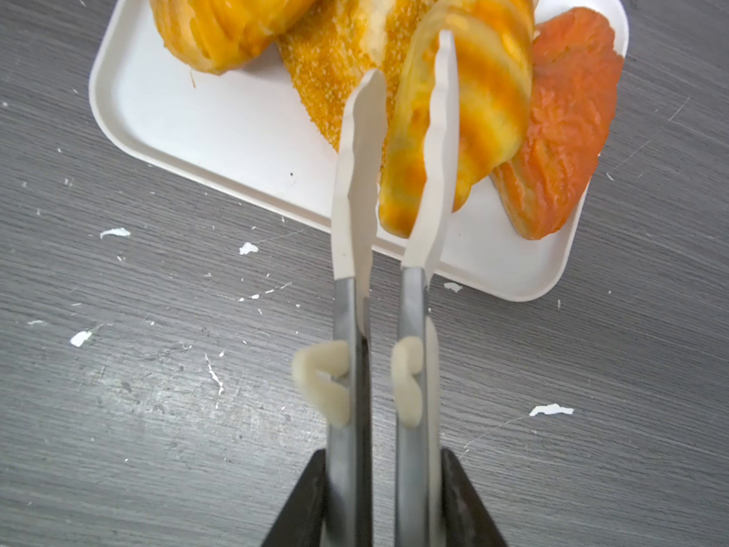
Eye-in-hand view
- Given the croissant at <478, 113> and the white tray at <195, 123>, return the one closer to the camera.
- The croissant is the nearer one.
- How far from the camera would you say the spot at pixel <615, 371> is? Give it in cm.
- Estimated at 24.3 cm.
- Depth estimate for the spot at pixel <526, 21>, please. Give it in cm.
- Looks like 15.8 cm.
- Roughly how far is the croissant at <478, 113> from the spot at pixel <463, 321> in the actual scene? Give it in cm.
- The distance is about 13.0 cm.
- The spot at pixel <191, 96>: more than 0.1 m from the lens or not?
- yep
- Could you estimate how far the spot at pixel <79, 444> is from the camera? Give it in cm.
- Around 20.9 cm.
